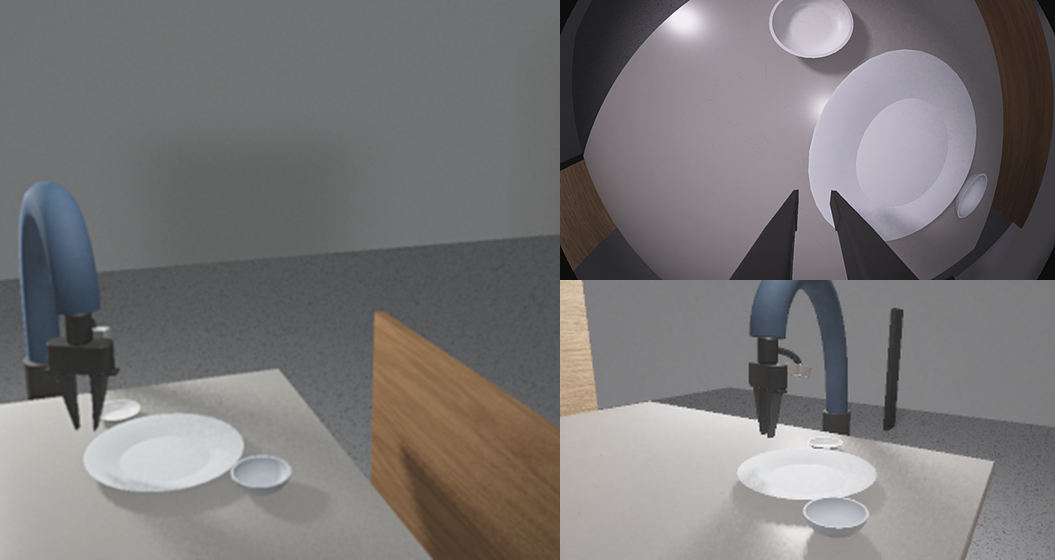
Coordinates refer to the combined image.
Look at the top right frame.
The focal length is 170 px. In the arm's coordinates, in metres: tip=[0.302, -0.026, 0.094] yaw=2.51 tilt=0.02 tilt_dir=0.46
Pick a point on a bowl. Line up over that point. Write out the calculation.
Bowl: at (811, 26)
Where the gripper would land: (813, 177)
Gap right in the picture ≈ -0.008 m
Gap up in the picture ≈ 0.154 m
Picture right, in the arm's axes = (cos(yaw), sin(yaw)) = (cos(2.51), sin(2.51)) = (-0.807, 0.590)
Picture up, in the arm's axes = (-sin(yaw), cos(yaw)) = (-0.590, -0.807)
Move = gap right · picture right + gap up · picture up = -0.008 · (-0.807, 0.590) + 0.154 · (-0.590, -0.807) = (-0.084, -0.129) m
Target = tip + move = (0.302, -0.026) + (-0.084, -0.129) = (0.218, -0.155) m
Distance to move = √((-0.084)² + (-0.129)²) = 0.154 m
Lined up to begin with (within 0.02 m)? 0.154 ≥ 0.02, so no
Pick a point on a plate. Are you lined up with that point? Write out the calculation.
Plate: at (894, 142)
Where the gripper would land: (813, 177)
Gap right in the picture ≈ 0.093 m
Gap up in the picture ≈ 0.036 m
Picture right, in the arm's axes = (cos(yaw), sin(yaw)) = (cos(2.51), sin(2.51)) = (-0.807, 0.590)
Picture up, in the arm's axes = (-sin(yaw), cos(yaw)) = (-0.590, -0.807)
Move = gap right · picture right + gap up · picture up = 0.093 · (-0.807, 0.590) + 0.036 · (-0.590, -0.807) = (-0.096, 0.026) m
Target = tip + move = (0.302, -0.026) + (-0.096, 0.026) = (0.206, 0.000) m
Distance to move = √((-0.096)² + 0.026²) = 0.099 m
Lined up (within 0.02 m)? 0.099 ≥ 0.02, so no
